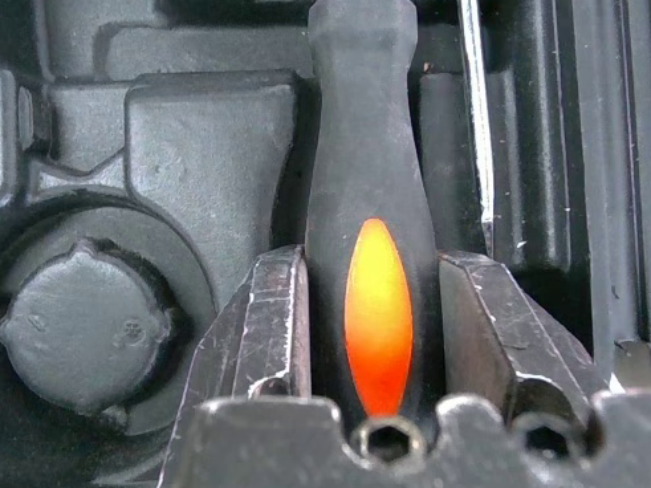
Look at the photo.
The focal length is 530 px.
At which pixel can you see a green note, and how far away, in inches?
No green note in view, so I can't say.
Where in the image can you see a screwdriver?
(359, 131)
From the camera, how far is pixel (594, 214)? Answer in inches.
Roughly 4 in.
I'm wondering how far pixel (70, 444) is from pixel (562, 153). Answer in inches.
Roughly 5 in.
